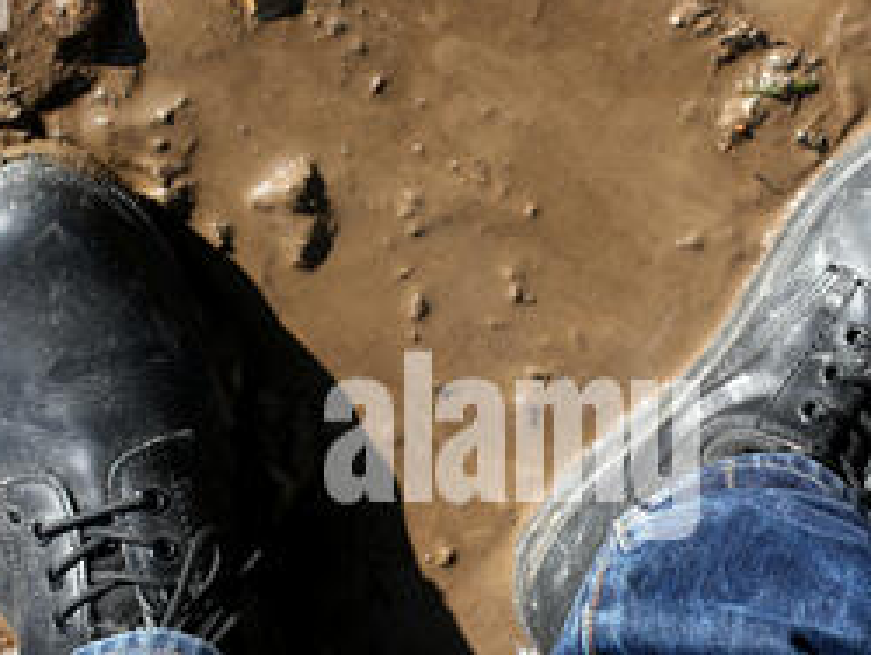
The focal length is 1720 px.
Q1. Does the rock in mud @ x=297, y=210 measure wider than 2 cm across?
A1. yes

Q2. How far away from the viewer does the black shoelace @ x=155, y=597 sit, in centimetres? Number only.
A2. 66.0

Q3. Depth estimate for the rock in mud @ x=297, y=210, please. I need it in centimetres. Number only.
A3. 68.4

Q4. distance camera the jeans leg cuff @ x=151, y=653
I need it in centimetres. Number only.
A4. 63.3

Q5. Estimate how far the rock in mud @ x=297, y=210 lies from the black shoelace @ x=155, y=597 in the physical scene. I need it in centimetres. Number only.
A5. 16.2

